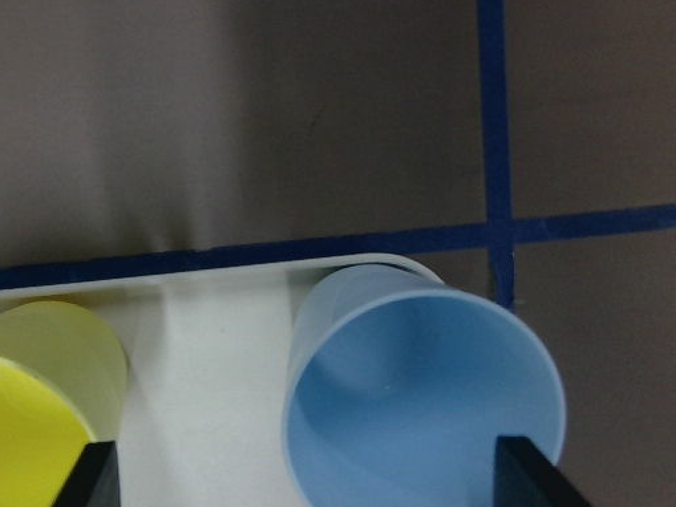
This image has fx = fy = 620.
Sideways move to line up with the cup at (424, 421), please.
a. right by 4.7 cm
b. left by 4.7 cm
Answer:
a. right by 4.7 cm
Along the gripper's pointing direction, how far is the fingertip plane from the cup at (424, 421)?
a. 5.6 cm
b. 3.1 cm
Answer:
a. 5.6 cm
